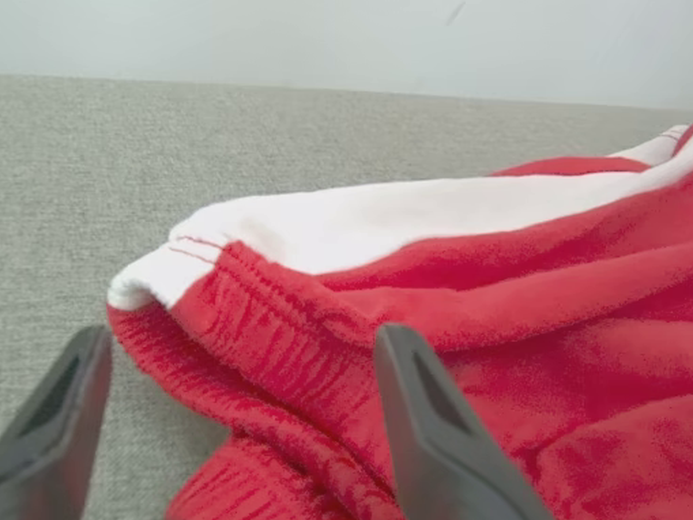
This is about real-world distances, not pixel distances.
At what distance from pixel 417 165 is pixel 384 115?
56 mm

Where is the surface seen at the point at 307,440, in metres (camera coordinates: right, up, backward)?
(-0.007, -0.031, -0.113)

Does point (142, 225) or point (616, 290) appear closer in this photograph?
point (616, 290)

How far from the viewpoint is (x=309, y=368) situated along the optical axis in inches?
4.71

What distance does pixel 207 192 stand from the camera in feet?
0.670

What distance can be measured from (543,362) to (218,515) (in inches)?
2.77

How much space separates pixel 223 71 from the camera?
0.460 meters

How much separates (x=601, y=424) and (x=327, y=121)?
19.1cm

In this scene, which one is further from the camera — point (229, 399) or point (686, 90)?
point (686, 90)

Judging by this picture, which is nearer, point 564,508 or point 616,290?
point 564,508

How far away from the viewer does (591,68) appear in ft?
1.870

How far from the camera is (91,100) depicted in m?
0.254

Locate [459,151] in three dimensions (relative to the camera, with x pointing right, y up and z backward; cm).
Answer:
(4.3, 4.3, -27.7)

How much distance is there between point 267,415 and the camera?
11.6 centimetres

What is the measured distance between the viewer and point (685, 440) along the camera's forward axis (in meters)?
0.109

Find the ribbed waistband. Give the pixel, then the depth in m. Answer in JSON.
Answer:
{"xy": [292, 381], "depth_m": 0.119}

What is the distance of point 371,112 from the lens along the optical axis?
11.88 inches

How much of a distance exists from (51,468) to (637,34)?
1.933 feet
